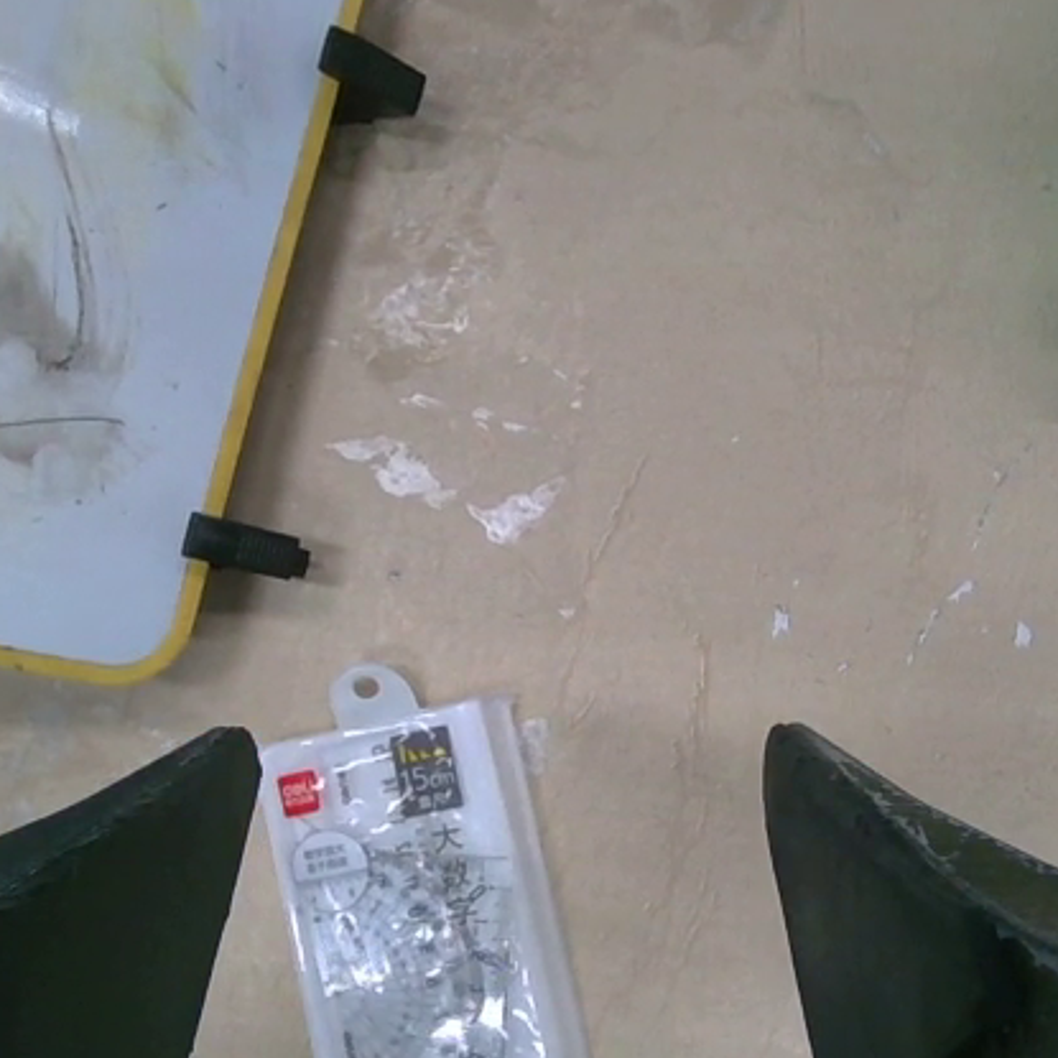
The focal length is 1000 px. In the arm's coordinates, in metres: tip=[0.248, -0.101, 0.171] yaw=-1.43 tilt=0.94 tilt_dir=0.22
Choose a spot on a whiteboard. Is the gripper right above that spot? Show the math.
Whiteboard: pixel (19, 177)
Spot straight below the gripper: (576, 718)
Offset right in the picture ≈ -0.143 m
Offset up in the picture ≈ 0.140 m
Picture right, in the arm's axes = (cos(yaw), sin(yaw)) = (cos(-1.43), sin(-1.43)) = (0.140, -0.990)
Picture up, in the arm's axes = (-sin(yaw), cos(yaw)) = (0.990, 0.140)
Move = offset right * picture right + offset up * picture up = -0.143 * (0.140, -0.990) + 0.140 * (0.990, 0.140) = (0.119, 0.161) m
Goal = tip + move = (0.248, -0.101) + (0.119, 0.161) = (0.367, 0.060) m
Distance to move = sqrt(0.119^2 + 0.161^2) = 0.200 m
Lined up (within 0.02 m)? 0.200 >= 0.02, so no
